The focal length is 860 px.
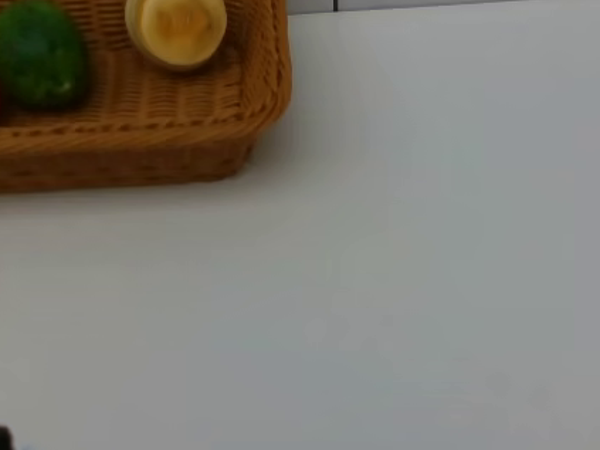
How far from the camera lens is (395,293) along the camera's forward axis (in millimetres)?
486

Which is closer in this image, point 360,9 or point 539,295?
point 539,295

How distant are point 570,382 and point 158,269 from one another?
236 mm

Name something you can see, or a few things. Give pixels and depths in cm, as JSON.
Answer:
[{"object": "tan basket", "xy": [77, 152], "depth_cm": 49.9}, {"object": "white table", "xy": [444, 266], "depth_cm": 49.9}]

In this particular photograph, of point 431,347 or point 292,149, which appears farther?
point 292,149

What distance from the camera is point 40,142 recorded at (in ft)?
1.60

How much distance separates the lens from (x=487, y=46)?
650 millimetres

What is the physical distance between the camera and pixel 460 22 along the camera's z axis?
2.208 feet

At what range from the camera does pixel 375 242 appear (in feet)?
1.69

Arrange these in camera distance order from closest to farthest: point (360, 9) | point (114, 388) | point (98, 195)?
point (114, 388)
point (98, 195)
point (360, 9)

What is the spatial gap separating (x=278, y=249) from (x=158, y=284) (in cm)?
7.3

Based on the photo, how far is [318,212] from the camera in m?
0.53

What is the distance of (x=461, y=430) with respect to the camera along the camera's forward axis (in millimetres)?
424

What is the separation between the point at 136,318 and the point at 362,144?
7.70 inches

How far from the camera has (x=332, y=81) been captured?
0.62m

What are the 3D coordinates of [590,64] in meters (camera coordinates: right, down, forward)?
(0.210, -0.116, 0.629)

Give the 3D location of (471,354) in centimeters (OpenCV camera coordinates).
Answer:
(9.1, 6.8, 45.6)

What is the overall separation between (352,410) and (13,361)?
0.596 ft
